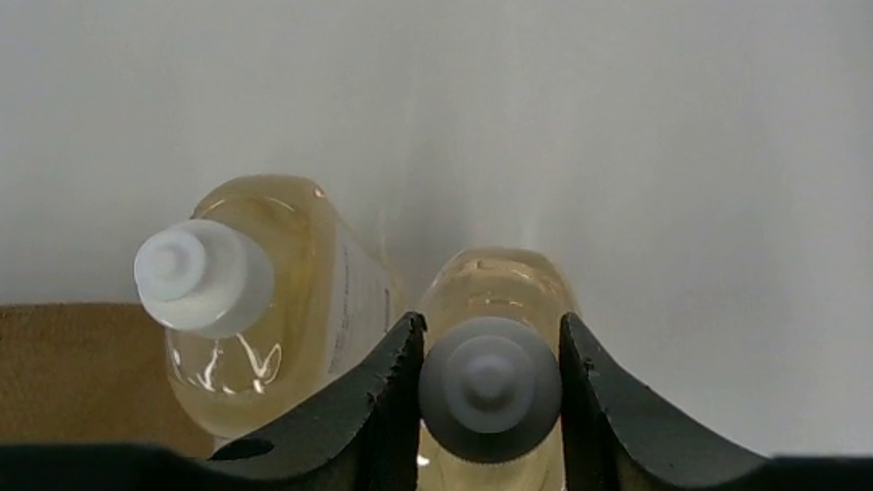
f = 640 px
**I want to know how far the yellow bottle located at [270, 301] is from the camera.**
Approx. 181 millimeters

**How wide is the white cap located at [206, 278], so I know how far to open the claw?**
Approx. 35 millimeters

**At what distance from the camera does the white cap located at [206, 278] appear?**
Approx. 158 millimeters

